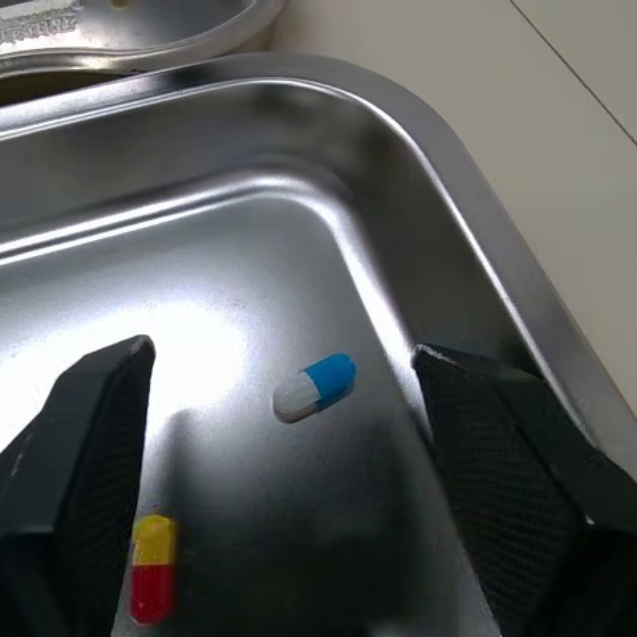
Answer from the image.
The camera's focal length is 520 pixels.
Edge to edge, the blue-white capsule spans ten millimetres.
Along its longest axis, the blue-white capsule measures twenty-one millimetres.
